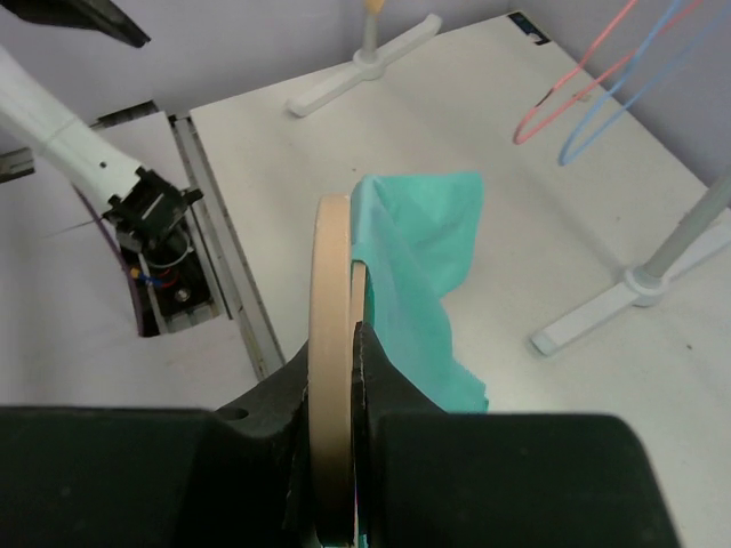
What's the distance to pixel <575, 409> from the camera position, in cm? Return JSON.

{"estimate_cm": 53.8}

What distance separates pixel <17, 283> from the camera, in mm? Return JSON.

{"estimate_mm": 626}

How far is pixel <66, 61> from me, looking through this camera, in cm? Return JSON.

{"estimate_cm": 66.9}

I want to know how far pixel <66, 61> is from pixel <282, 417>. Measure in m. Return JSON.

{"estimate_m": 0.821}

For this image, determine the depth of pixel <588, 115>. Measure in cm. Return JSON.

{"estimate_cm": 75.7}

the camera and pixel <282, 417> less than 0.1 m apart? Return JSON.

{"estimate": true}

